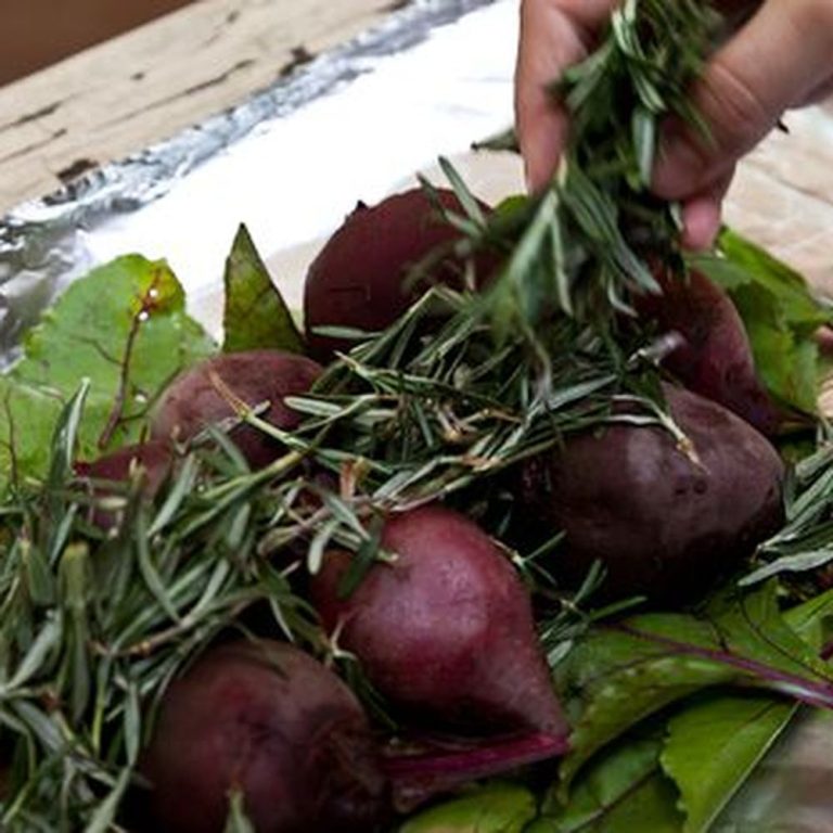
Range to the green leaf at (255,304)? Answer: Close to 90.2 cm.
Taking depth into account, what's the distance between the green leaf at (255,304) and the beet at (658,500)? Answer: ~17.2 cm
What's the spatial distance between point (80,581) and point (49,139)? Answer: About 44.3 cm, straight-line.
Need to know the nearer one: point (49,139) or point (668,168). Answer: Going with point (668,168).
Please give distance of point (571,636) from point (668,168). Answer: Best guess: 13.7 cm.
